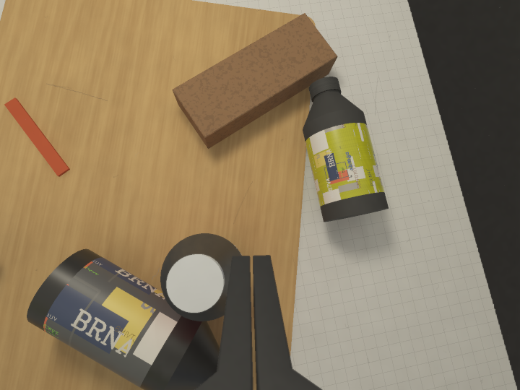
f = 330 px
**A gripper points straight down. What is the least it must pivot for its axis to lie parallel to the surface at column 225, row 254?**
27 deg

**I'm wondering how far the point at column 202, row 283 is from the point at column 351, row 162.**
6.9 in

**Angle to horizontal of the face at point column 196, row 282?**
0 deg

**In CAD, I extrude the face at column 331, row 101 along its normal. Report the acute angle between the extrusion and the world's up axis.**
35 deg

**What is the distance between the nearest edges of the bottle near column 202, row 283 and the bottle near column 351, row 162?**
3.3 in

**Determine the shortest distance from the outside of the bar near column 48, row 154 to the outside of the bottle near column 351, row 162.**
9.3 in

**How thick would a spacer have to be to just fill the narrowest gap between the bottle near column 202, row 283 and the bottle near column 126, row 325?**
0.3 in

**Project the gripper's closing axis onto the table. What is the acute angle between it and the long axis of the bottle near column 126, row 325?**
31 deg

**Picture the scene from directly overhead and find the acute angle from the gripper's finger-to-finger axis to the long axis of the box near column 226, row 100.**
33 deg

